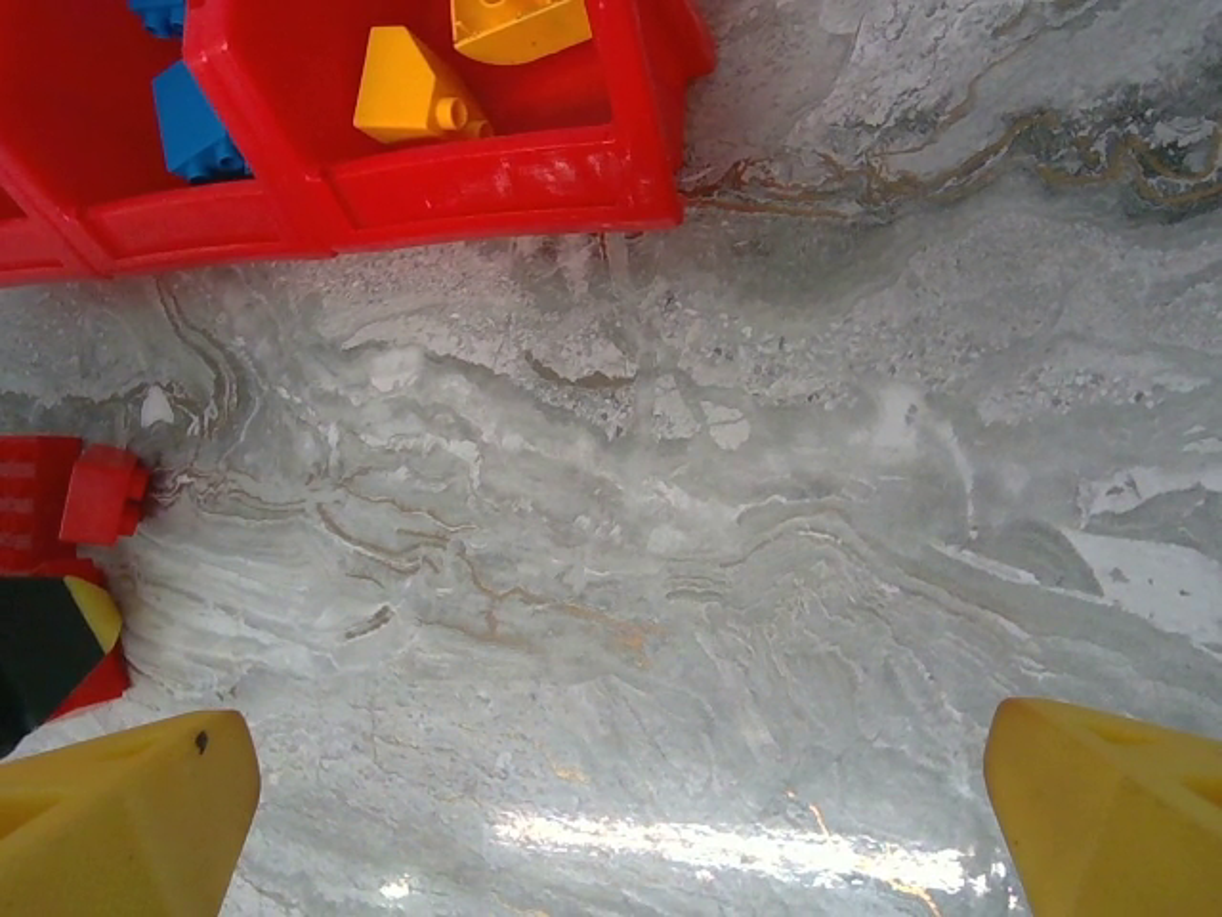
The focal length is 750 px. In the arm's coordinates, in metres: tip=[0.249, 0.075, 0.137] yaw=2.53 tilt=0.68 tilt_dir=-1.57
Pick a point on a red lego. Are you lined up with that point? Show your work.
Red lego: pixel (77, 501)
Where the gripper would land if lowered vertically: (809, 625)
Offset right in the image ~ -0.285 m
Offset up in the image ~ 0.043 m
Image right, in the arm's axes = (cos(yaw), sin(yaw)) = (cos(2.53), sin(2.53)) = (-0.819, 0.574)
Image up, in the arm's axes = (-sin(yaw), cos(yaw)) = (-0.574, -0.819)
Move = offset right * image right + offset up * image up = -0.285 * (-0.819, 0.574) + 0.043 * (-0.574, -0.819) = (0.209, -0.199) m
New position = tip + move = (0.249, 0.075) + (0.209, -0.199) = (0.458, -0.124) m
Length of the move = sqrt(0.209**2 + (-0.199)**2) = 0.289 m
Lined up (within 0.02 m)? 0.289 >= 0.02, so no
